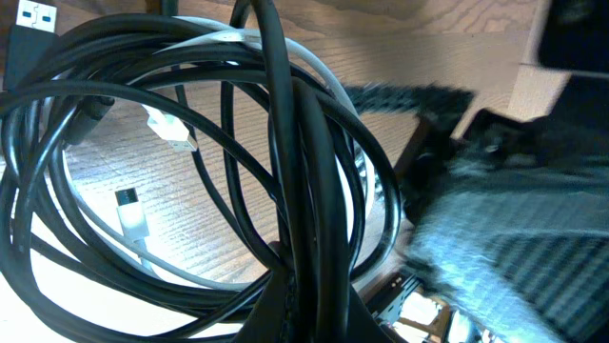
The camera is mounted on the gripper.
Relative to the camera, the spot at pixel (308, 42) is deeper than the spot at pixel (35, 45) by 10.7 cm.
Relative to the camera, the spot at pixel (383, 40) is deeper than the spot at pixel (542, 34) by 19.3 cm.
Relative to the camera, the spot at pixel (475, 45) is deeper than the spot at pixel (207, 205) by 25.5 cm.
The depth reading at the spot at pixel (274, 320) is 6.3 cm.
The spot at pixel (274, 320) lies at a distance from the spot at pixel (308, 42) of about 21.8 cm.
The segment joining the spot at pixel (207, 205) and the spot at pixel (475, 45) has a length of 47.4 cm.
